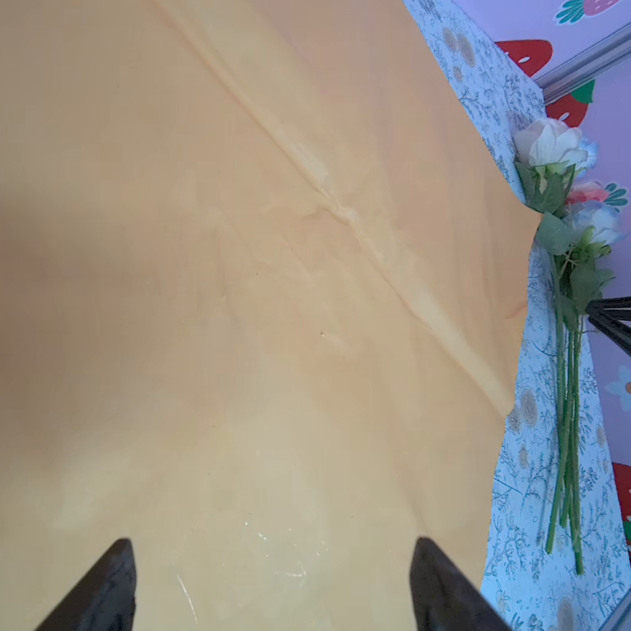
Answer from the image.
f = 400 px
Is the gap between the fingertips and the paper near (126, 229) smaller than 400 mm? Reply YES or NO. YES
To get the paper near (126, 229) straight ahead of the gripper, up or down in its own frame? up
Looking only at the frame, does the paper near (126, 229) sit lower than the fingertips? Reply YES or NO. NO
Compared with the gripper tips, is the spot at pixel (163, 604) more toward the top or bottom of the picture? bottom
